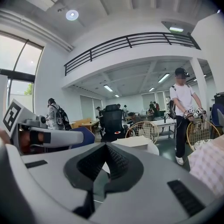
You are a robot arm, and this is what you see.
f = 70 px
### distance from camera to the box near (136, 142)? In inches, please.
Approximately 19.2in

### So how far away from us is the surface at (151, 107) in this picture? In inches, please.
Approximately 175.4in

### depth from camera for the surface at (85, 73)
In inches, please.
Approximately 79.8in

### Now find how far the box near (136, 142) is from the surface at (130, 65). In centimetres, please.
Approximately 272.7cm

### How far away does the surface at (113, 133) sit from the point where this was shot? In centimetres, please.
Approximately 157.6cm

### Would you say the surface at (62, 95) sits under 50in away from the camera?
No

